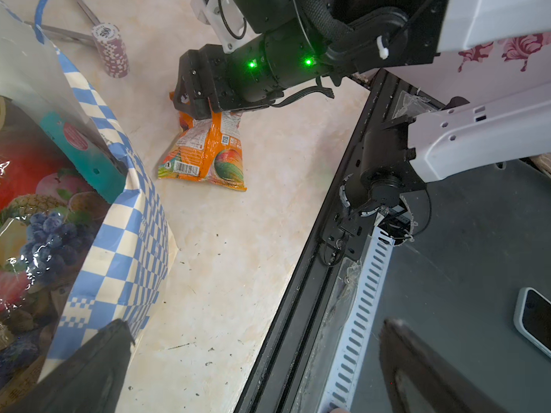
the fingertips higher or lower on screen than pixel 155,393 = Higher.
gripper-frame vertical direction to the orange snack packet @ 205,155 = Down.
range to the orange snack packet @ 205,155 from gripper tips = 29.0 cm.
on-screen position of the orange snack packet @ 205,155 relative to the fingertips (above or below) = Above.
